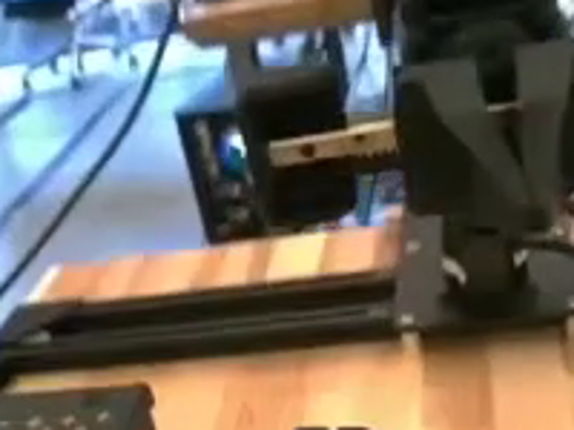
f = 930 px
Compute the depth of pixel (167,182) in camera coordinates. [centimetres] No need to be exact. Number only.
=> 340
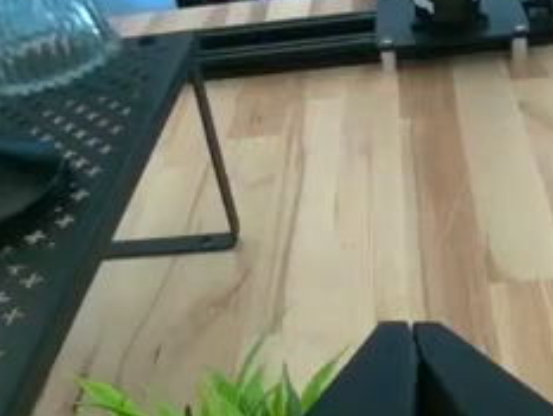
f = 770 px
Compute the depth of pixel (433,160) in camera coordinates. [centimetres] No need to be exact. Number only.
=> 54
